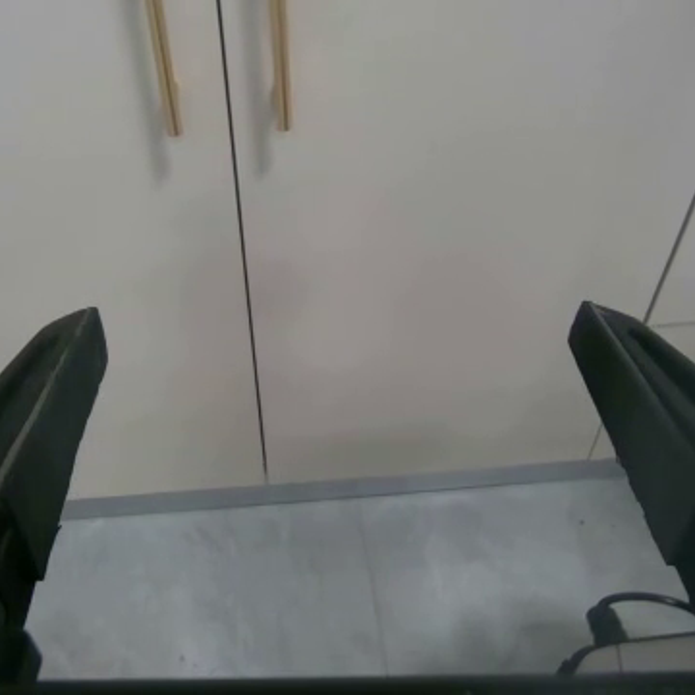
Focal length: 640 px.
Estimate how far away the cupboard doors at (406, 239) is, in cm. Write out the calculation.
Actual size ≈ 40.1 cm
Endpoints: (248, 239), (672, 239)
Apparent size = 672 - 248 = 424 px
Depth = focal length × actual size / apparent size = 640 × 40.1 / 424 = 60.5 cm
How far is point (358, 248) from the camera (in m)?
0.572
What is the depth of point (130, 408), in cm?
67.1
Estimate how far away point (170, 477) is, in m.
0.749
